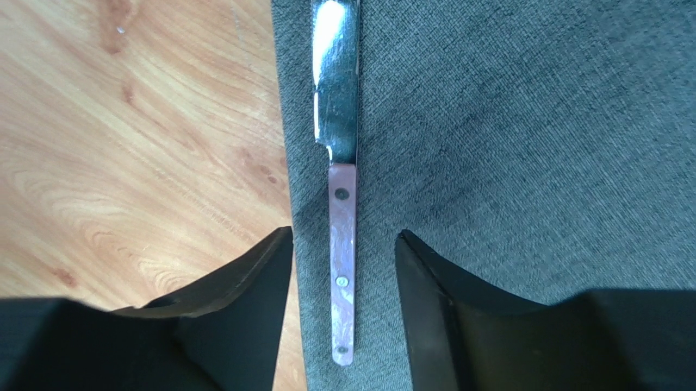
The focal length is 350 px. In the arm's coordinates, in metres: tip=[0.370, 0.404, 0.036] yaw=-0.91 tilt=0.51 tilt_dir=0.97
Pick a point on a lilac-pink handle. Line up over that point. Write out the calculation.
Lilac-pink handle: at (343, 236)
Spot straight below the gripper: (345, 225)
Error right in the picture ≈ -0.001 m
Error up in the picture ≈ -0.006 m
Picture right, in the arm's axes = (cos(yaw), sin(yaw)) = (cos(-0.91), sin(-0.91)) = (0.614, -0.790)
Picture up, in the arm's axes = (-sin(yaw), cos(yaw)) = (0.790, 0.614)
Move = error right × picture right + error up × picture up = -0.001 × (0.614, -0.790) + (-0.006) × (0.790, 0.614) = (-0.005, -0.003) m
New position = tip + move = (0.370, 0.404) + (-0.005, -0.003) = (0.365, 0.401) m
Length of the move = √((-0.005)² + (-0.003)²) = 0.006 m
Already lined up (within 0.02 m)? 0.006 < 0.02, so yes
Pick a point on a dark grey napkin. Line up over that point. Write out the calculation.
Dark grey napkin: at (531, 146)
Spot straight below the gripper: (345, 225)
Error right in the picture ≈ 0.072 m
Error up in the picture ≈ 0.038 m
Picture right, in the arm's axes = (cos(yaw), sin(yaw)) = (cos(-0.91), sin(-0.91)) = (0.614, -0.790)
Picture up, in the arm's axes = (-sin(yaw), cos(yaw)) = (0.790, 0.614)
Move = error right × picture right + error up × picture up = 0.072 × (0.614, -0.790) + 0.038 × (0.790, 0.614) = (0.074, -0.034) m
New position = tip + move = (0.370, 0.404) + (0.074, -0.034) = (0.444, 0.370) m
Length of the move = √(0.074² + (-0.034)²) = 0.081 m
Already lined up (within 0.02 m)? 0.081 ≥ 0.02, so no
